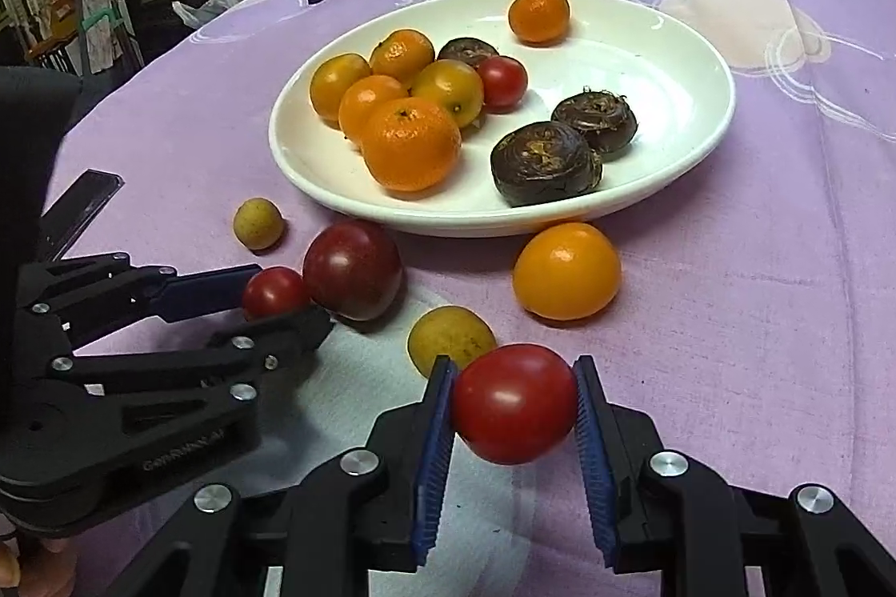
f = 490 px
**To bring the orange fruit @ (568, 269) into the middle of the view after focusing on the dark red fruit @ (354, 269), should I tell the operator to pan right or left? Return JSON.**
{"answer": "right"}

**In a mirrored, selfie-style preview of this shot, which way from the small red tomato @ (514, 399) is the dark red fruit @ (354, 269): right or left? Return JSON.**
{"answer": "right"}

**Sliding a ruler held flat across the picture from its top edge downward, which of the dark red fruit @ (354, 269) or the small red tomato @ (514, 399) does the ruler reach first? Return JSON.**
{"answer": "the dark red fruit"}

